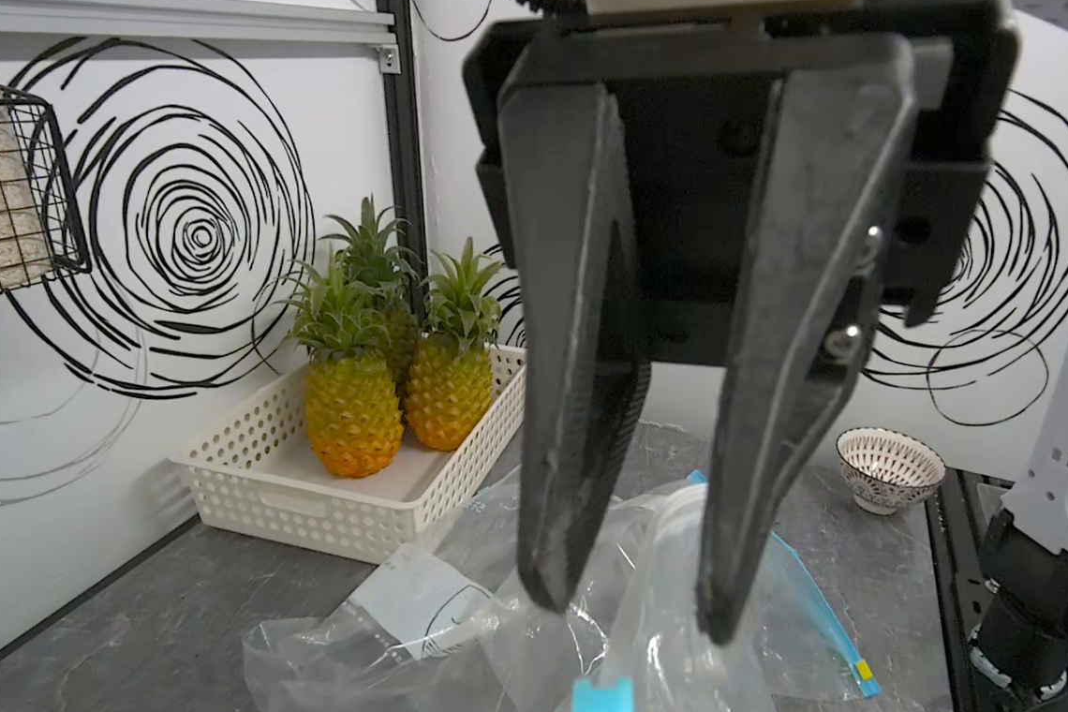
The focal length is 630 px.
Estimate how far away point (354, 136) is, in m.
0.78
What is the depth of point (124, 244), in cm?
55.2
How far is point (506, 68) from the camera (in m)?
0.13
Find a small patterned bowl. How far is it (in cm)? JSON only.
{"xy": [892, 489], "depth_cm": 64.8}
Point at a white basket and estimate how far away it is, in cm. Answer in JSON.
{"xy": [248, 481], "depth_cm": 56.3}
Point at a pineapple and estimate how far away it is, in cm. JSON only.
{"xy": [449, 376], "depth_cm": 70.1}
